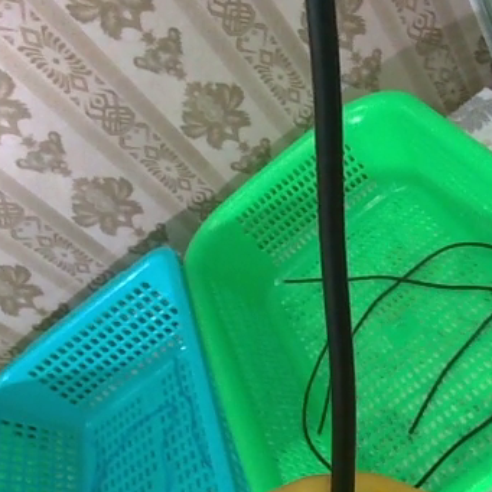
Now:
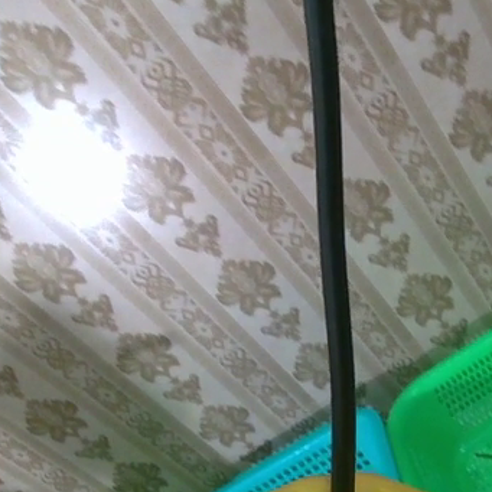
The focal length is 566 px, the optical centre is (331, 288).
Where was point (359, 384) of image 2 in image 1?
[158, 226]
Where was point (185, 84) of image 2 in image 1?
out of view
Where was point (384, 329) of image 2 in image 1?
[173, 155]
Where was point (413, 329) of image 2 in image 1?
[207, 154]
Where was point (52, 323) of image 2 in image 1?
out of view
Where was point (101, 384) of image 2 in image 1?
out of view
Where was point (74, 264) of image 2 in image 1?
out of view
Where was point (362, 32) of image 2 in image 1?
out of view
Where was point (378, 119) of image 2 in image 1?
out of view
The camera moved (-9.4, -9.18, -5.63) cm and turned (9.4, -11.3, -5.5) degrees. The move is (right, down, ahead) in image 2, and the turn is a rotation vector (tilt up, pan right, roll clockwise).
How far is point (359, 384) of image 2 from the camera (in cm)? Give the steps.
Match in image 1: (158, 226)
Lens distortion: small
Without the rotation = (158, 226) rotated by (-9.4, 11.3, 5.5) degrees = (277, 310)
Shift in x = 277 - 359 = -82 px
Pixels from centre = 277 - 331 = -54 px
Depth = (focal length · move right - pixels from centre · move ahead) / shift = (566 · (-9.4) - (-54) · (-5.63)) / (-82) = (-5320.4 - 304.02) / (-82) = -5624.42 / (-82) = 68.6 cm
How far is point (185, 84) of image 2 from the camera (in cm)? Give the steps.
Match in image 1: out of view, so can't triangulate
Estimated depth ≈ 47.8 cm
